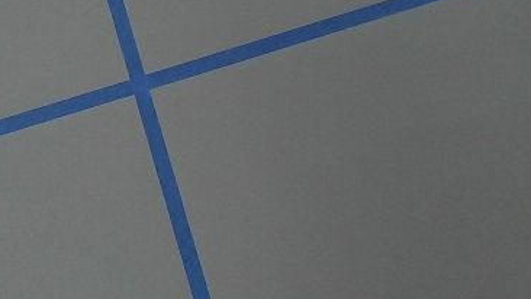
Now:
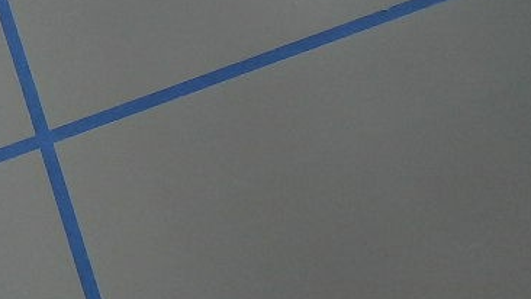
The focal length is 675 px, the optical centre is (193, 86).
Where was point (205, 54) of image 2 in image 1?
out of view
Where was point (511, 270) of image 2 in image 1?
out of view
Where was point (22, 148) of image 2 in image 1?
[114, 94]
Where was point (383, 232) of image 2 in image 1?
[527, 212]
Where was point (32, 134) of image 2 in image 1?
[126, 78]
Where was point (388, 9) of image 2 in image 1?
out of view
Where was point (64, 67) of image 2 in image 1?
[164, 3]
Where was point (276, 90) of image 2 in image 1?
[409, 42]
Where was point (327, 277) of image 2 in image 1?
[459, 259]
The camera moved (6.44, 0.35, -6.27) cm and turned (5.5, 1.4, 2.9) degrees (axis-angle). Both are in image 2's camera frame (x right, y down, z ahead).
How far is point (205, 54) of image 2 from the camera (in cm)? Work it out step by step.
Match in image 1: out of view, so can't triangulate
Depth ≈ 50.0 cm
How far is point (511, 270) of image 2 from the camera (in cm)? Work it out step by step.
Match in image 1: out of view, so can't triangulate
Depth ≈ 45.6 cm
